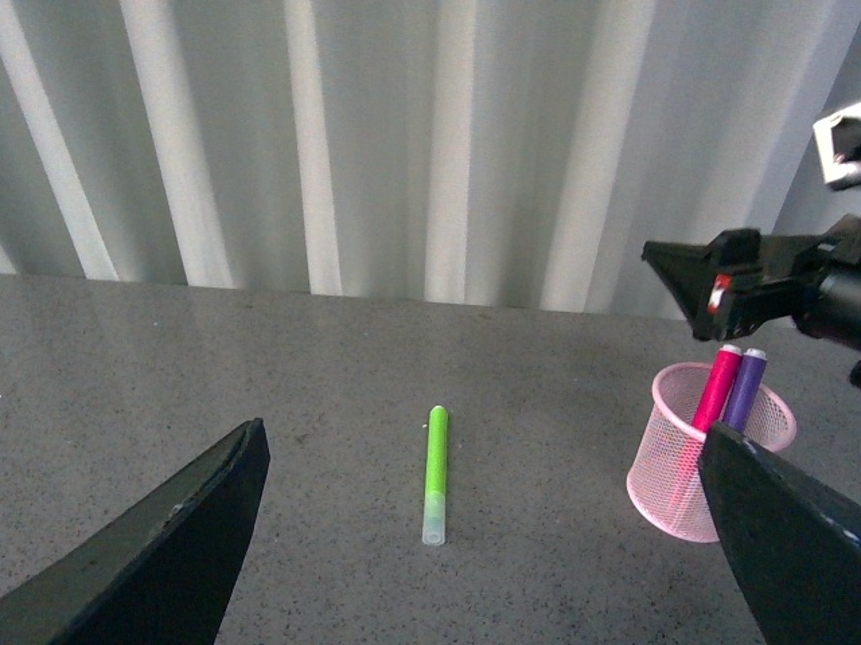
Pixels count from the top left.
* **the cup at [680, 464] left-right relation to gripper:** right
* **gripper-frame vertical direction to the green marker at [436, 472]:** down
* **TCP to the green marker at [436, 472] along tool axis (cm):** 23.0
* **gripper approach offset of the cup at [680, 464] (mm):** 189
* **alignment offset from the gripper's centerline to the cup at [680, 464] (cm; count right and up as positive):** 16.0, -18.9
